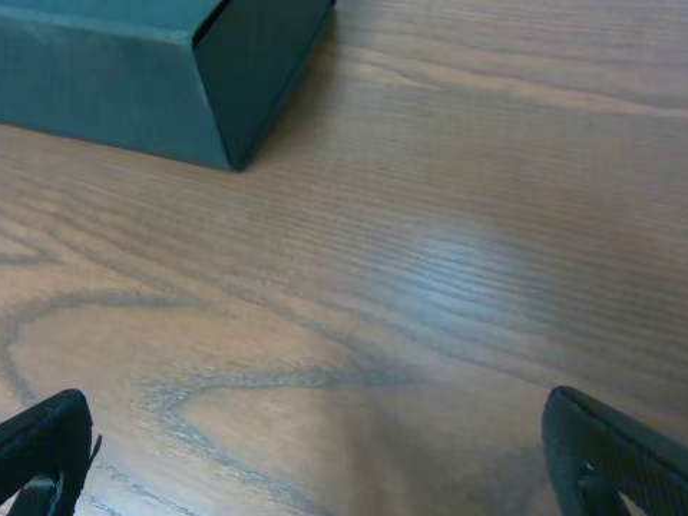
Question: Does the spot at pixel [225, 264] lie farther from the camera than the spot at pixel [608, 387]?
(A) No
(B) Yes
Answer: B

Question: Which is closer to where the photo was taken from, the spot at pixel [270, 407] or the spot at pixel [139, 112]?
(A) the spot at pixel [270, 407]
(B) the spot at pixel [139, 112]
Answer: A

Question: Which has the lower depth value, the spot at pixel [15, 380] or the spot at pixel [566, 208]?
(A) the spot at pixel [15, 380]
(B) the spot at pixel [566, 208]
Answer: A

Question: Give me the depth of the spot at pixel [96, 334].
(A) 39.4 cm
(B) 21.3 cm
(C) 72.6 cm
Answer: B

